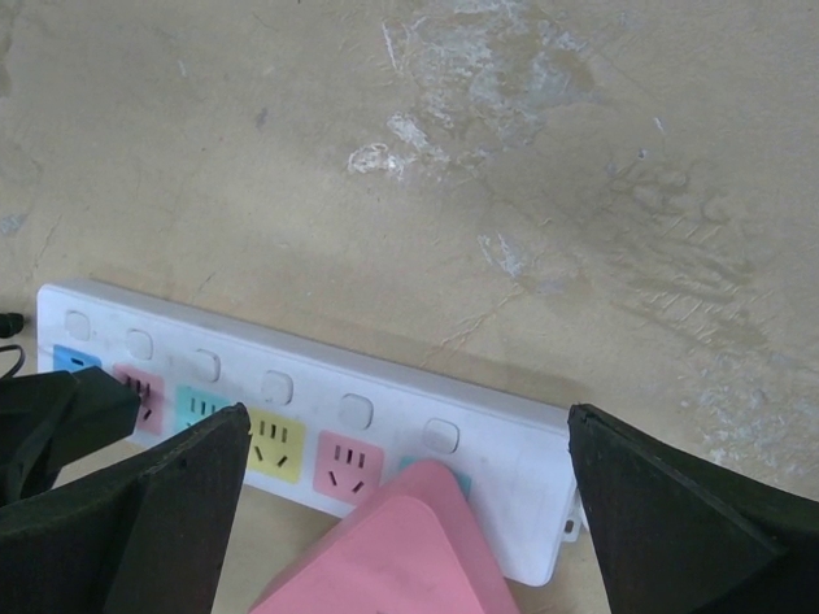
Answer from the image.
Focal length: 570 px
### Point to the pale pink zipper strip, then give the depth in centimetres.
Not in view

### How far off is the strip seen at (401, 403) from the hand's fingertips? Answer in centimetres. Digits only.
10.8

